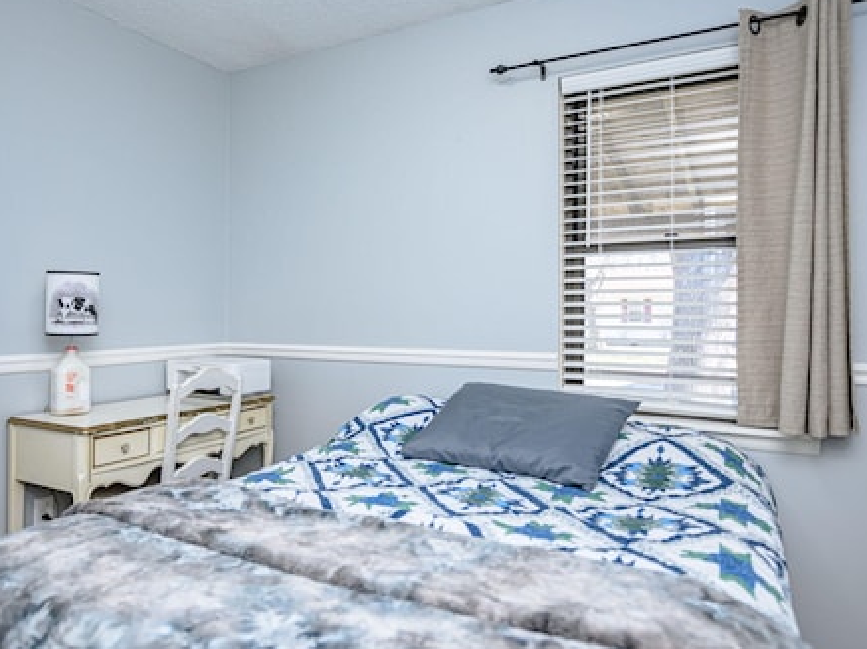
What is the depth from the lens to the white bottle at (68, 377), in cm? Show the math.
Edges: (70, 346), (70, 415)
True size parallel to the image plane ~ 27.9 cm
Apparent size = 415 - 346 = 69 px
Focal length ~ 650 px
Distance from the camera = focal length * true size / apparent size = 650 * 27.9 / 69 = 262.8 cm
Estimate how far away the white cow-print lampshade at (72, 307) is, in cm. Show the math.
Edges: (72, 271), (72, 336)
True size parallel to the image plane ~ 27.5 cm
Apparent size = 336 - 271 = 65 px
Distance from the camera = focal length * true size / apparent size = 650 * 27.5 / 65 = 275.0 cm
